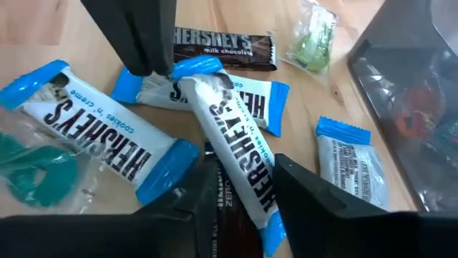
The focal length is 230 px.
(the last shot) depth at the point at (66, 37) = 13.3 cm
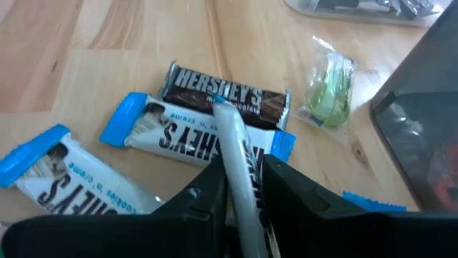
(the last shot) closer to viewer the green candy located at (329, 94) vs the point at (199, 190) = the point at (199, 190)
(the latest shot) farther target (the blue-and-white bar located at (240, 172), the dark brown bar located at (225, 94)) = the dark brown bar
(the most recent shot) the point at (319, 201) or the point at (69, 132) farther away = the point at (69, 132)
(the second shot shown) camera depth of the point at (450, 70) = 10.5 cm
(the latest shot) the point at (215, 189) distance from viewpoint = 7.1 cm
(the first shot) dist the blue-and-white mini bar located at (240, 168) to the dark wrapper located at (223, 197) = 1.5 cm
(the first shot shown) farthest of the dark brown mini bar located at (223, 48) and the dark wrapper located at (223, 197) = the dark brown mini bar
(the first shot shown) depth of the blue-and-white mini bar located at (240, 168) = 9.9 cm
